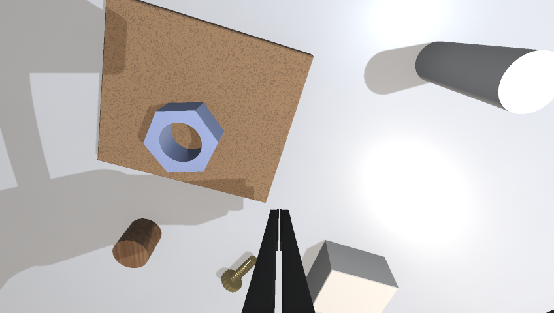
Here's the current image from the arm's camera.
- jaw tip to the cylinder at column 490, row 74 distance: 11.4 cm
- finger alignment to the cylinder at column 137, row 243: left 10.6 cm and down 5.7 cm
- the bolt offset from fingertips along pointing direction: 6.3 cm
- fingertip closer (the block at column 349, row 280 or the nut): the nut
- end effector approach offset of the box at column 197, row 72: 5.0 cm
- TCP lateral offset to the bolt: left 3.8 cm
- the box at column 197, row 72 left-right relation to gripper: left
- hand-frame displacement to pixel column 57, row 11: left 13.8 cm, up 10.1 cm and forward 6.9 cm
